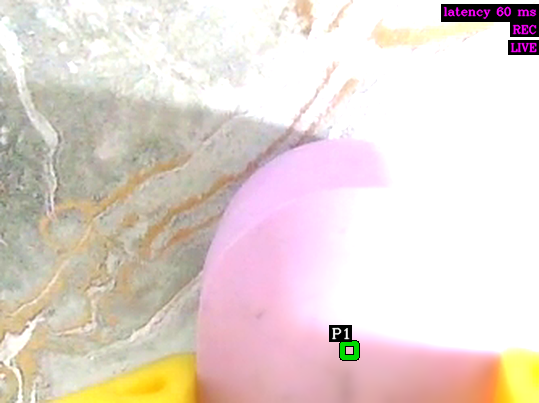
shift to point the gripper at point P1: 0.1 cm right; 1.5 cm up
